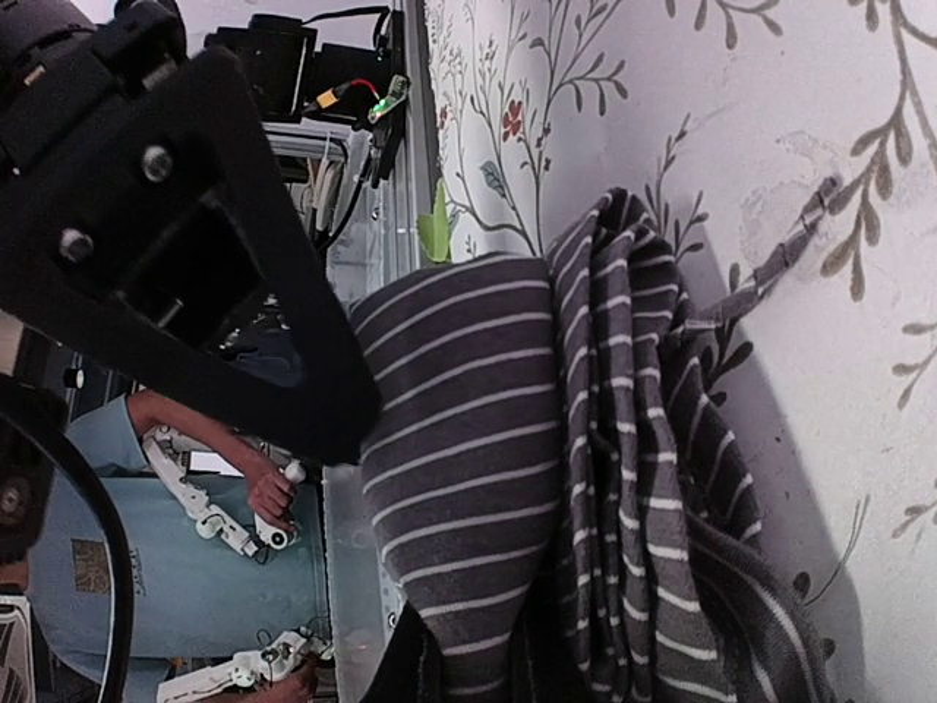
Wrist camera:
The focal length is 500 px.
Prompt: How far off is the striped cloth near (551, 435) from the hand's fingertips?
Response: 4.2 cm.

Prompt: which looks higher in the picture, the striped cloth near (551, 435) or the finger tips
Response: The striped cloth near (551, 435).

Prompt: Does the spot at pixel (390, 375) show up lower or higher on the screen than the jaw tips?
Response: Higher.

